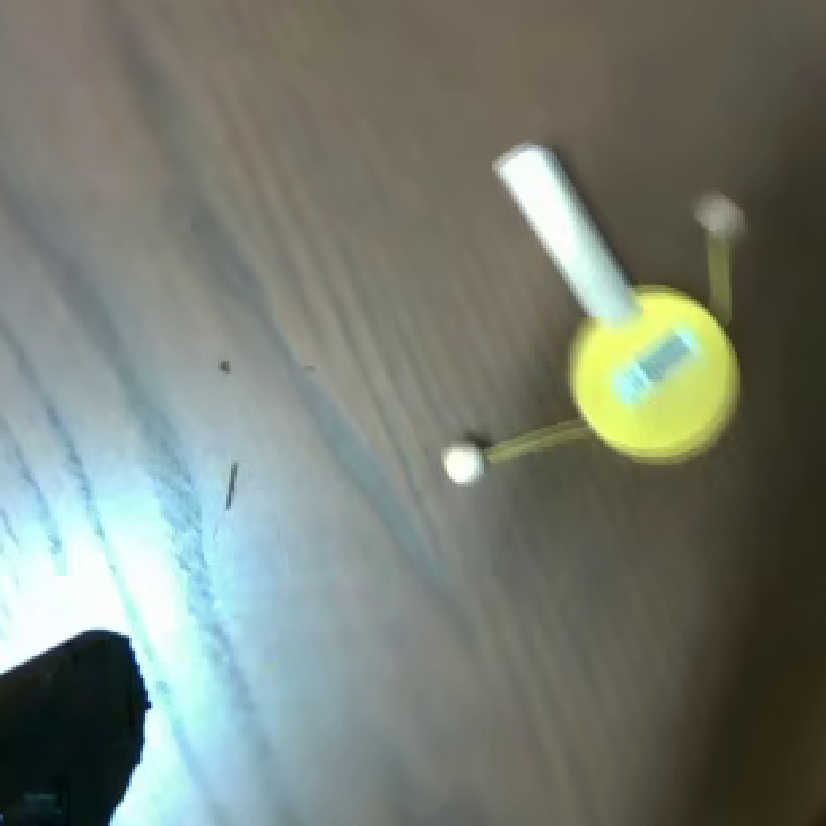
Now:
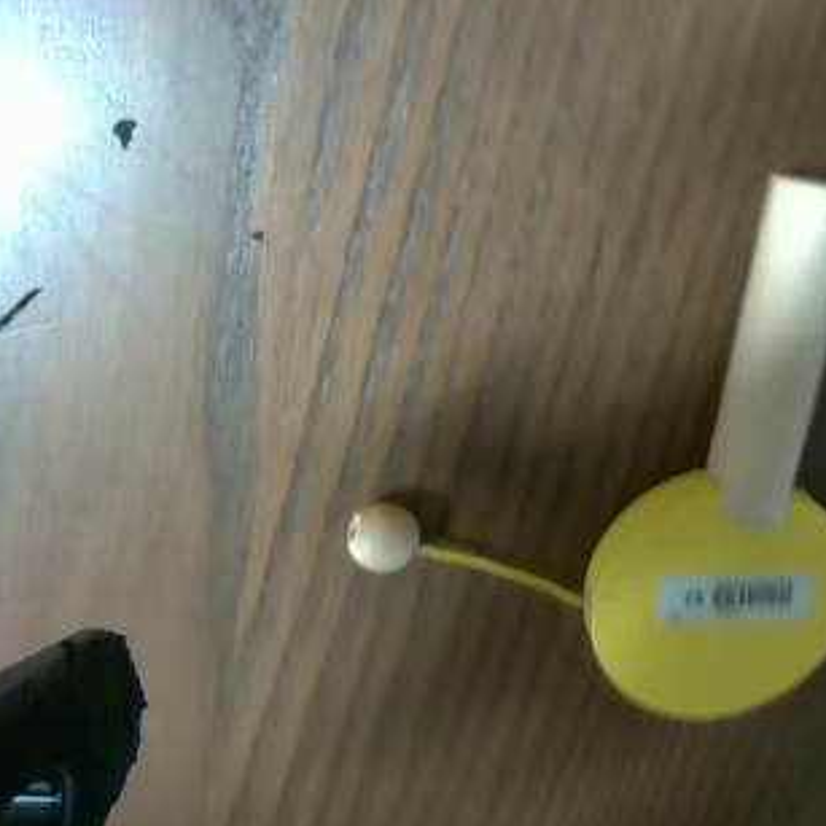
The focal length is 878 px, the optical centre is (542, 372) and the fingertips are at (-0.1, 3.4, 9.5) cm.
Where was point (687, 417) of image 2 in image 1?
[562, 307]
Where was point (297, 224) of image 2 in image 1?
[321, 352]
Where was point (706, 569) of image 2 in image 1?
[628, 361]
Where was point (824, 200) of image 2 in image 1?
[529, 158]
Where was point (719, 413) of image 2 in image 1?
[569, 285]
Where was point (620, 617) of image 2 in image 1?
[608, 414]
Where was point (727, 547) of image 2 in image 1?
[628, 341]
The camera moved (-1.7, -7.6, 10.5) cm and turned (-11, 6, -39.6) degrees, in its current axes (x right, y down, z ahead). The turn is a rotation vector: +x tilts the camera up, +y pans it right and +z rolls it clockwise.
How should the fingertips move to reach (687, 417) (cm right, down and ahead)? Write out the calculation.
Match in image 1: (562, 307)
Lens distortion: small
Without the rotation = (562, 307) rotated by (11, -6, 39.6) degrees = (572, 144)
Disparity in y = 144 - 417 = -273 px
Pixels from centre = 144 - 372 = -228 px
Depth = (focal length * move down - pixels from centre * move ahead) / disparity = (878 * (-7.6) - (-228) * 10.5) / (-273) = (-6672.8 - (-2394)) / (-273) = -4278.8 / (-273) = 15.7 cm
Right of the camera = (x - centre x) * depth / focal length = (687 - 542) * 15.7 / 878 = 2.6 cm
Down from the camera = (y - centre y) * depth / focal length = (417 - 372) * 15.7 / 878 = 0.8 cm
Offset = (right, down, depth) - fingertips = (2.6, 0.8, 15.7) - (-0.1, 3.4, 9.5) = (2.7, -2.6, 6.2) cm
Between the fingers? no
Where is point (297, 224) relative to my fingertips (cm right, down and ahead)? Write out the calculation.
Match in image 1: (321, 352)
Lens distortion: small
Without the rotation = (321, 352) rotated by (11, -6, 39.6) degrees = (344, 11)
Disparity in y = 11 - 224 = -213 px
Pixels from centre = 11 - 372 = -361 px
Depth = (focal length * move down - pixels from centre * move ahead) / disparity = (878 * (-7.6) - (-361) * 10.5) / (-213) = (-6672.8 - (-3790.5)) / (-213) = -2882.3 / (-213) = 13.5 cm
Right of the camera = (x - centre x) * depth / focal length = (297 - 542) * 13.5 / 878 = -3.8 cm
Down from the camera = (y - centre y) * depth / focal length = (224 - 372) * 13.5 / 878 = -2.3 cm
Offset = (right, down, depth) - fingertips = (-3.8, -2.3, 13.5) - (-0.1, 3.4, 9.5) = (-3.7, -5.7, 4.0) cm
Between the fingers? no
